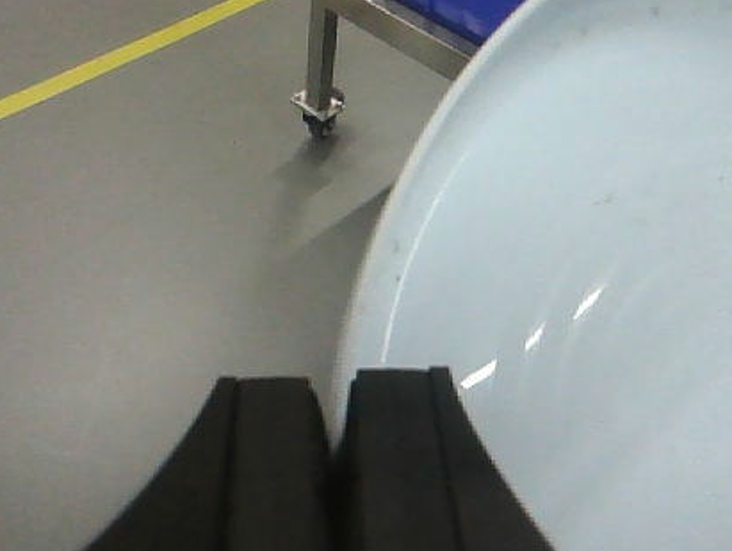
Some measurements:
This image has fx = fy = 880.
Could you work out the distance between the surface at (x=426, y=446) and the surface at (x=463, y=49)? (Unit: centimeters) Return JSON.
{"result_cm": 130.6}

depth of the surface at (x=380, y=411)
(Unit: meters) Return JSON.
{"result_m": 0.106}

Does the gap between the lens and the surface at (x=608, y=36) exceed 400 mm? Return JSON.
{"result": false}

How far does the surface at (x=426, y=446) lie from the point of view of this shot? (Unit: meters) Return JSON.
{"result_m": 0.100}

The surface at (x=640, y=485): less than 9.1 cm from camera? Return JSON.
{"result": false}

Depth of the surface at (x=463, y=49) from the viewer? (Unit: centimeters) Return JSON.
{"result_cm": 134.4}

